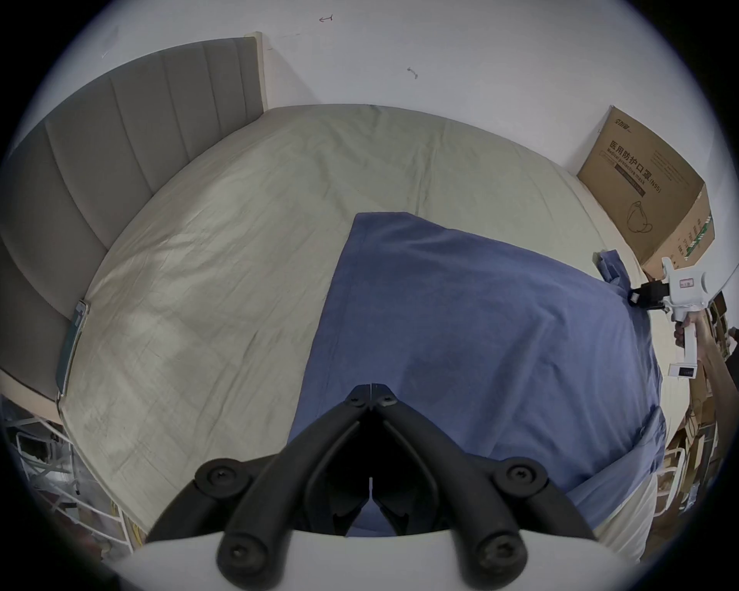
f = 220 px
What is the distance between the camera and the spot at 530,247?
approximately 26.1 cm

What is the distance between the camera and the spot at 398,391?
approximately 15.5 cm

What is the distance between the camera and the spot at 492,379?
approximately 16.4 cm

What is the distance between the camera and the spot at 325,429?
approximately 7.0 cm

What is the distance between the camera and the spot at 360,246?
approximately 22.3 cm

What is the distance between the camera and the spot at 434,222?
approximately 25.8 cm

